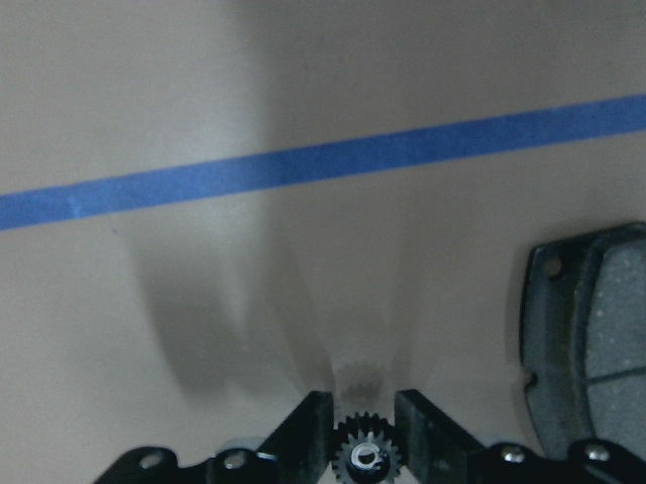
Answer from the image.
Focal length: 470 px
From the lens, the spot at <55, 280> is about 13.9 centimetres away.
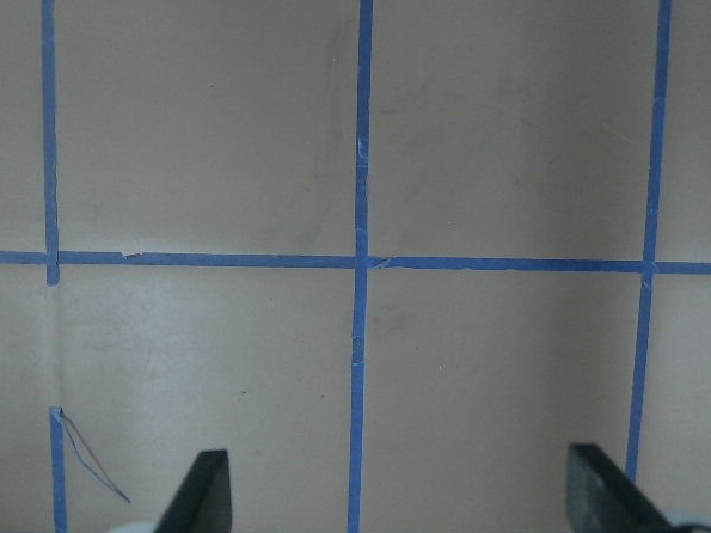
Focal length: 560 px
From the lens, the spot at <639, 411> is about 47.8 centimetres away.
